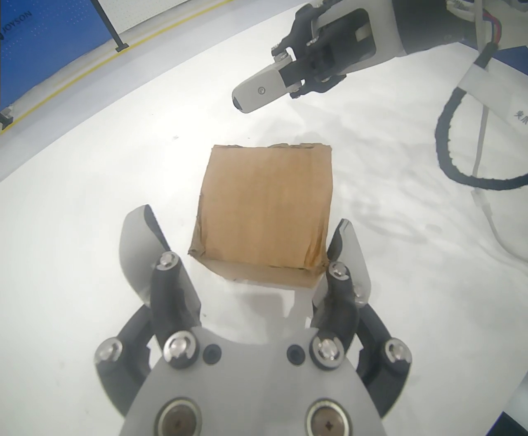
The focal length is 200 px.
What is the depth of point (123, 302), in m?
0.19
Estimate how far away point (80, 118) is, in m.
1.61
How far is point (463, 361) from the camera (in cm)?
12.9
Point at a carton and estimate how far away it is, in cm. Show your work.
Pixel: (265, 214)
Edges: (197, 208), (328, 217)
Apparent size = √((328 - 197)² + (217 - 208)²) = 131 px
Real size ≈ 7.5 cm
Distance = focal length · real size / apparent size = 200 · 7.5 / 131 = 11.5 cm
